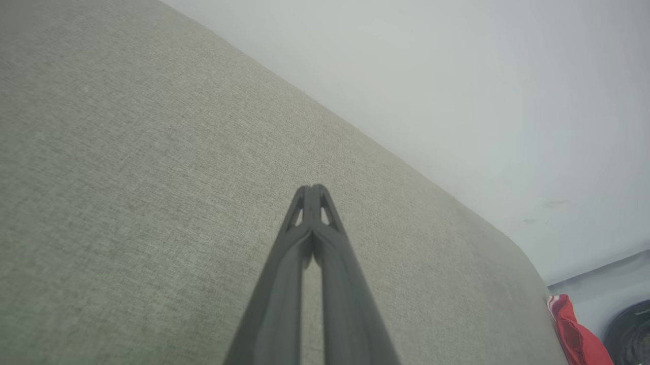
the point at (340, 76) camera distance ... 57.2 centimeters
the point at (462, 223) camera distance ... 44.1 centimeters
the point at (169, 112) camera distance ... 21.7 centimeters
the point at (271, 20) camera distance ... 51.5 centimeters
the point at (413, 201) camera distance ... 37.9 centimeters
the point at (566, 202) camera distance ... 76.6 centimeters
